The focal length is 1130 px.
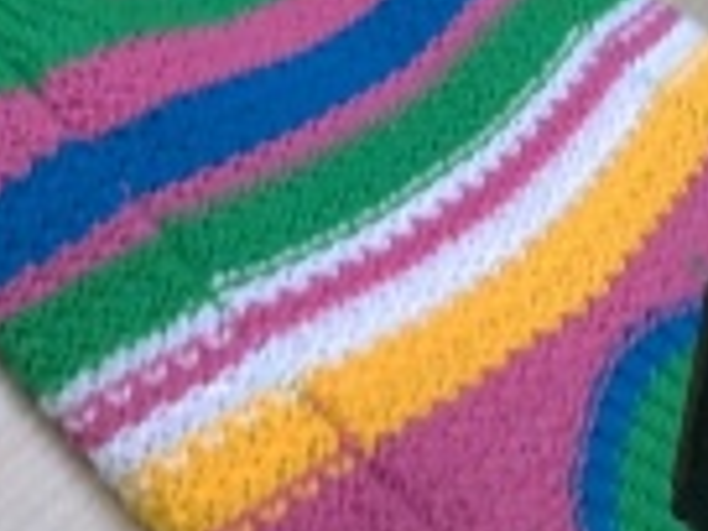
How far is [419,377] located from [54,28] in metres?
0.08

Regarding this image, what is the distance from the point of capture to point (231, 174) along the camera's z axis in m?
0.19

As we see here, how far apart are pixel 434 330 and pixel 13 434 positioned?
6.8 cm

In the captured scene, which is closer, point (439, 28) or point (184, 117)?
point (184, 117)

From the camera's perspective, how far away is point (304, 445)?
0.532ft

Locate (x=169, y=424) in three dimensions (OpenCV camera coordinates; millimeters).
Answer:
(-26, 22, 158)

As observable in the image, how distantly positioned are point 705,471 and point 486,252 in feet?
0.33

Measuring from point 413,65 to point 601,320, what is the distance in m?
0.06

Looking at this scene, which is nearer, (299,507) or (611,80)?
(299,507)

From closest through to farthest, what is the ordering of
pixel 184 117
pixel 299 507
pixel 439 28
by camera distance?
1. pixel 299 507
2. pixel 184 117
3. pixel 439 28

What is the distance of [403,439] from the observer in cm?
16.7

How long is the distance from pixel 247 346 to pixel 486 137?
0.07 meters

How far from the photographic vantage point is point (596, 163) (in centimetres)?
21.6

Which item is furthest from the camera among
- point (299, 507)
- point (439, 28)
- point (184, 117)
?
point (439, 28)

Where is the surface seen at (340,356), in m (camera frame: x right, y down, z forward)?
(-0.002, 0.014, 0.173)

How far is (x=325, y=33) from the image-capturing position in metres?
0.22

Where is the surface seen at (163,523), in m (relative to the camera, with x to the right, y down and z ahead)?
(-0.026, 0.035, 0.152)

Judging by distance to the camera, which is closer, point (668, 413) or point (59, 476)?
point (59, 476)

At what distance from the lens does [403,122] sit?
8.18 inches

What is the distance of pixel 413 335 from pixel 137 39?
69mm

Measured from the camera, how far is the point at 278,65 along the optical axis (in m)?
0.20

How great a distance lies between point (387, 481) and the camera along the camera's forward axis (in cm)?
16.3

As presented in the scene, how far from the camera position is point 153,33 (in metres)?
0.19
